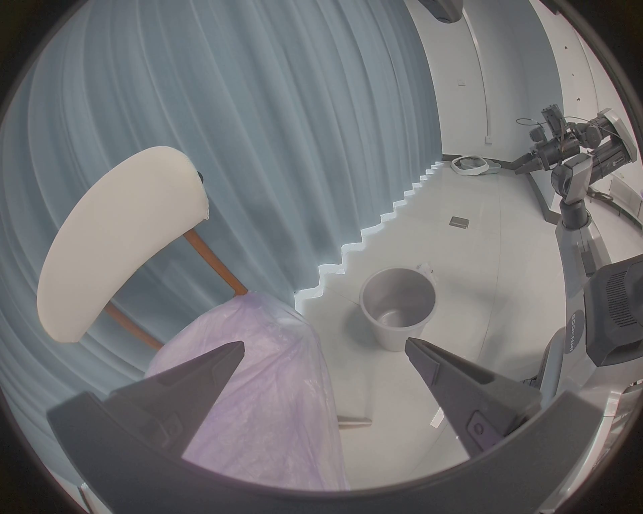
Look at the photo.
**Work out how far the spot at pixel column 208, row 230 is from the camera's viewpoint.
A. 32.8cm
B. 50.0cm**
B.

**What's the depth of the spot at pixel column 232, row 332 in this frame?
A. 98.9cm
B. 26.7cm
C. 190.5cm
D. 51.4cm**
B.

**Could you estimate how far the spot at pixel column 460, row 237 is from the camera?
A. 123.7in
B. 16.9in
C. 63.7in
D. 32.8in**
D.

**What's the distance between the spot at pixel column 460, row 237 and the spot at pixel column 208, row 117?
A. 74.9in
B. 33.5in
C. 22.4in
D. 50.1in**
D.

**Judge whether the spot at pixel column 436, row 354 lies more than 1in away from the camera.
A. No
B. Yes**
B.

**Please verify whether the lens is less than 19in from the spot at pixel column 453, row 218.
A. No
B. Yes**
A.

